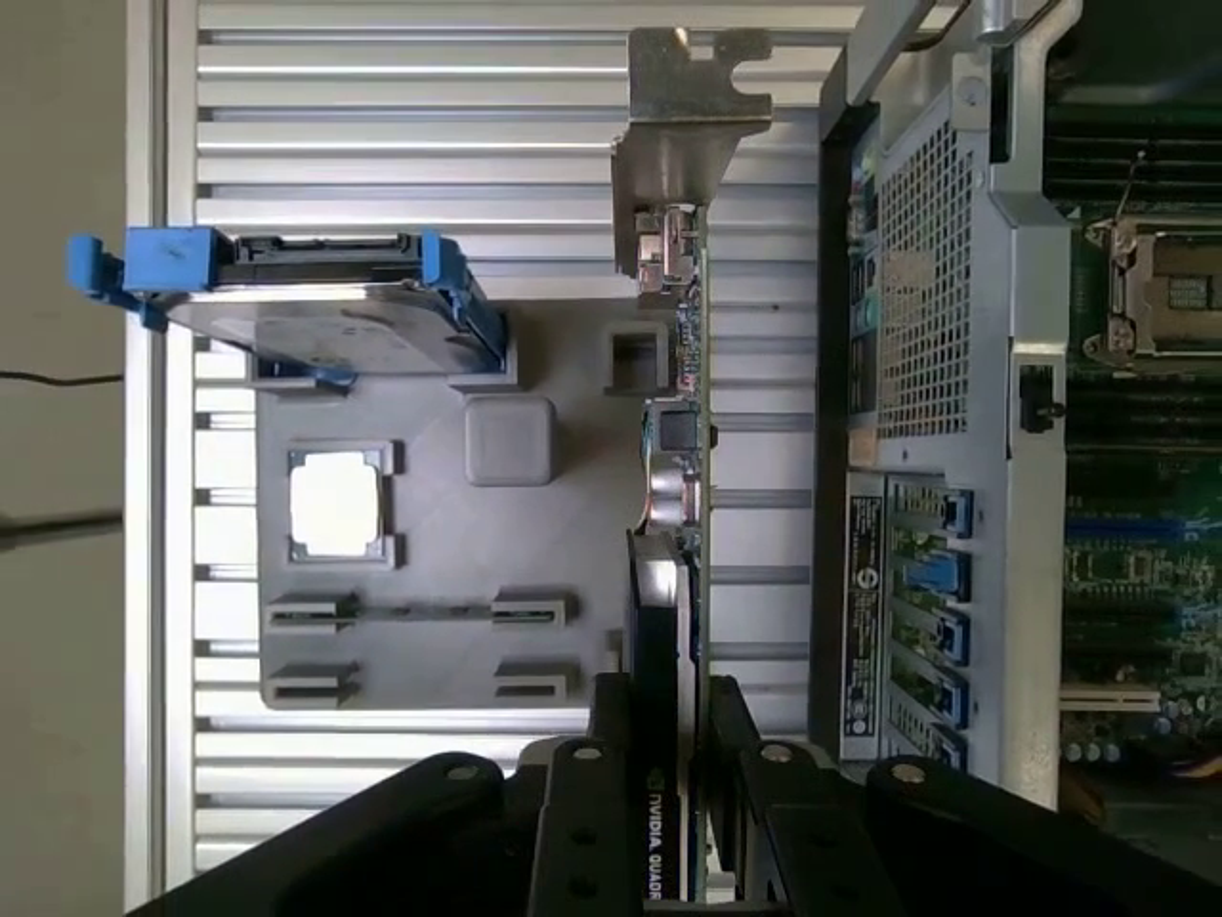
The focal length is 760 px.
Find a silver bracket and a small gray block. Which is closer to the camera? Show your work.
Silver bracket: at (690, 119), depth ~ 12.8 cm
Small gray block: at (510, 428), depth ~ 24.3 cm
Depths: 12.8 < 24.3
Closer to the camera: silver bracket
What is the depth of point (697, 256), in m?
0.163
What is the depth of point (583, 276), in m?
0.387
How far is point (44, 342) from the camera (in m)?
1.254
